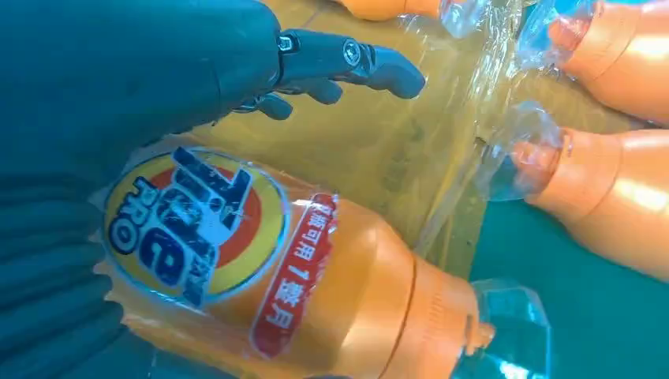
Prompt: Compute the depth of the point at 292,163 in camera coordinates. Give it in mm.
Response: 202 millimetres

